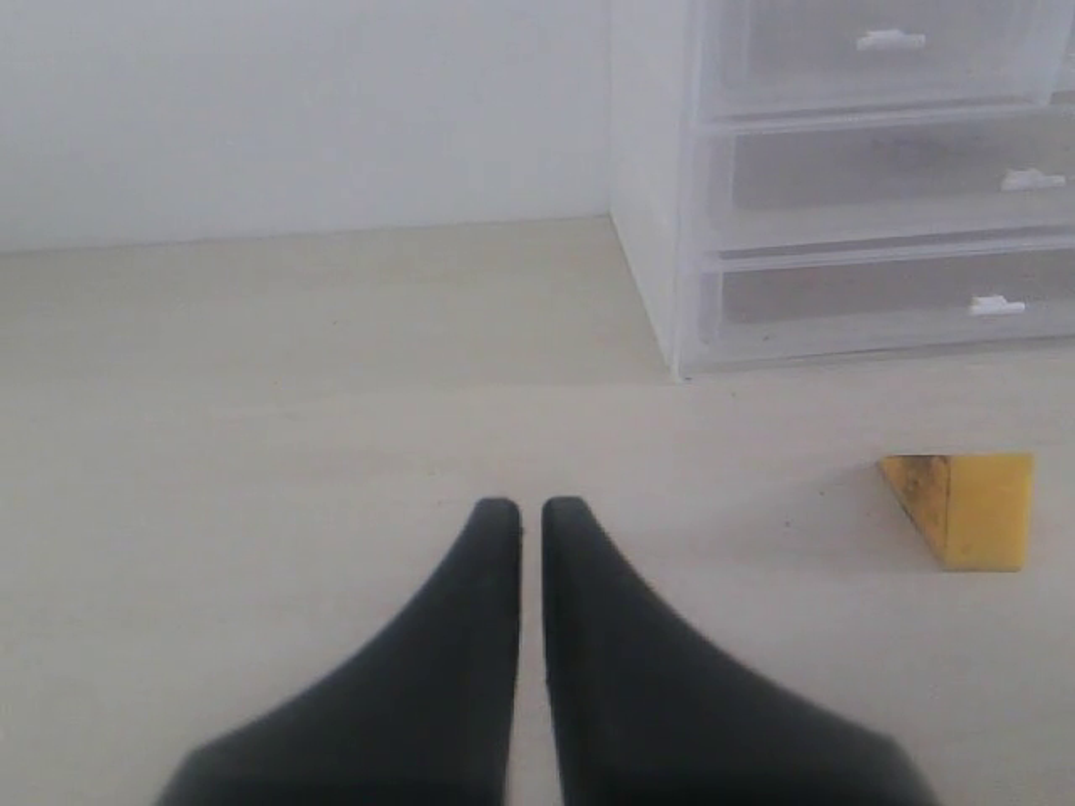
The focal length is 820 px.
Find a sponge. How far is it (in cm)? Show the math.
Location: (966, 507)
Opposite edges: (956, 455), (956, 570)
Size in the image = 570 - 455 = 115 px
True size ≈ 5.0 cm
Distance from the camera = focal length × true size / size in the image = 820 × 5.0 / 115 = 35.7 cm
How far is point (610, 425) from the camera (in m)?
0.44
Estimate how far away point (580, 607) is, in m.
0.08
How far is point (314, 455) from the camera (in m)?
0.43
